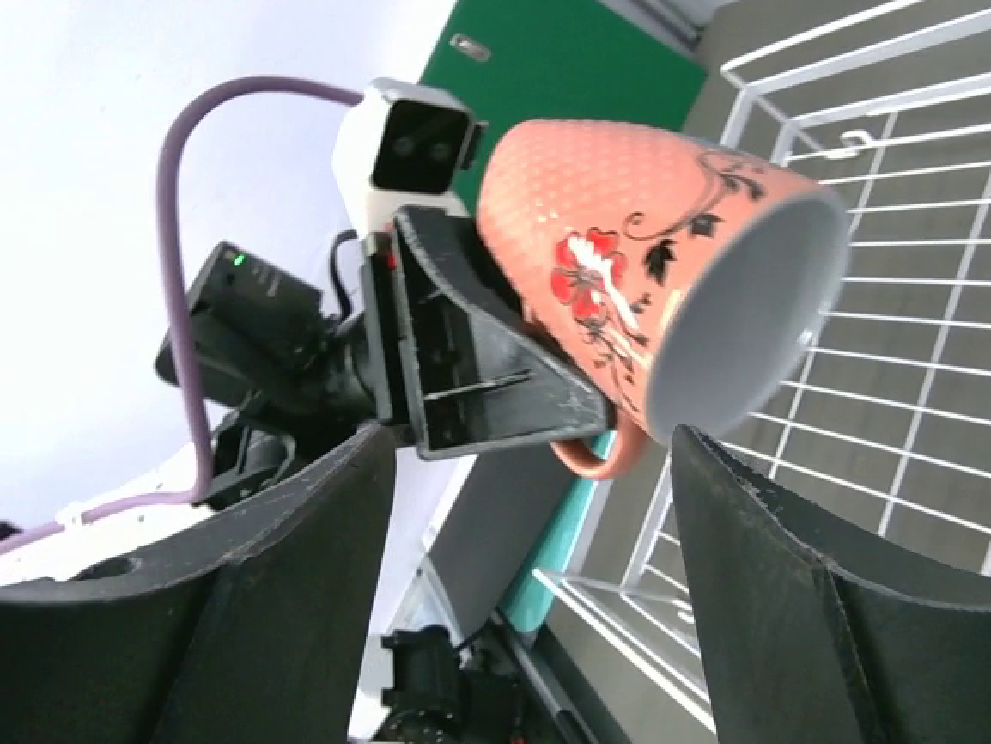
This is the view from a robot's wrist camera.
Q1. How far should you strafe to line up with the mug at column 653, row 282? (in cm)
A1. 2.8 cm right

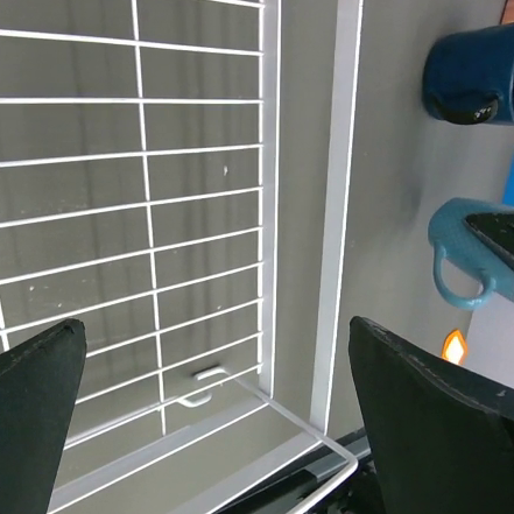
Q2. How far should you strafe to line up with the dark-blue mug? (in cm)
A2. 23.9 cm right

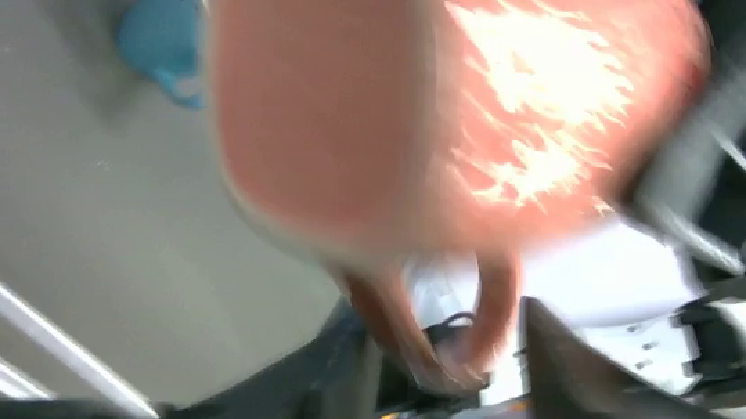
Q3. How far should you strafe to line up with the light-blue mug at column 168, row 25? (in cm)
A3. 19.8 cm left

